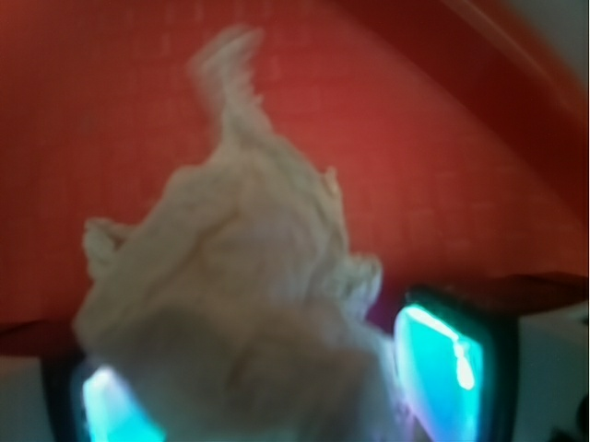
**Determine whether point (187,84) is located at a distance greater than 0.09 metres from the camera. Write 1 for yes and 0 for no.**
0

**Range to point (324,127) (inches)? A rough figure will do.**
3 inches, roughly.

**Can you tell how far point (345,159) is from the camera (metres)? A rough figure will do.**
Around 0.07 metres.

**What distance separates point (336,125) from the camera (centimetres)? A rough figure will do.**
Estimated at 7 centimetres.

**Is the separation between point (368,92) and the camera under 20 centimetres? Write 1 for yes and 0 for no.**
1

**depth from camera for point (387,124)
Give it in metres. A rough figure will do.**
The depth is 0.07 metres.

